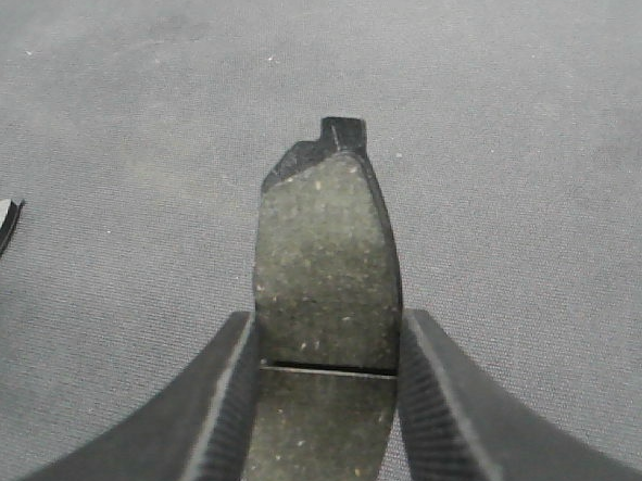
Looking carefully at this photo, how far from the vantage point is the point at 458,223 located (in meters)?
0.38

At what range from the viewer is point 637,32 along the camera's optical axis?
45.1cm

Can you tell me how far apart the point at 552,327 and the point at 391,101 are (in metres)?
0.23

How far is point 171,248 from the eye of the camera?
1.314 feet

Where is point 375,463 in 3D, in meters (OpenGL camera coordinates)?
(0.012, -0.049, -0.122)

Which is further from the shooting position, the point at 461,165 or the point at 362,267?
the point at 461,165

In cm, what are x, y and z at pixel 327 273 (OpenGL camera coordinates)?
(0.1, -0.7, -12.0)

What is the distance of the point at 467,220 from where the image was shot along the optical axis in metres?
0.38

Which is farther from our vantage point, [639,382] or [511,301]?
[511,301]

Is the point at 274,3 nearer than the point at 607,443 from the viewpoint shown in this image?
No

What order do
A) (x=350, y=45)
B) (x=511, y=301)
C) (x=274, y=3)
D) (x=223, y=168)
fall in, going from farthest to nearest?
(x=274, y=3) > (x=350, y=45) > (x=223, y=168) > (x=511, y=301)

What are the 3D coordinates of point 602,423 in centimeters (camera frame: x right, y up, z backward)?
(15.1, -9.8, -29.3)

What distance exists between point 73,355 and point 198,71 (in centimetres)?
28.2

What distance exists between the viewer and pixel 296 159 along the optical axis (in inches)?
5.06

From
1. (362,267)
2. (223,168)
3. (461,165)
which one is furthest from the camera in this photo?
(223,168)

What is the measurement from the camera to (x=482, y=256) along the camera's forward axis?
358 millimetres

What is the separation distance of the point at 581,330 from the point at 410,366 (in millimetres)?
271

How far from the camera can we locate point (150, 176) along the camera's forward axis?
0.44 meters

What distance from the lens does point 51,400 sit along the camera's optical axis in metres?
0.35

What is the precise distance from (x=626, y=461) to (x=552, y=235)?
0.14 meters

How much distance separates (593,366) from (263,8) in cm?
44.9

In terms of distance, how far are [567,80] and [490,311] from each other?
221mm

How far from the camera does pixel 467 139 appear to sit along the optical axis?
415 mm
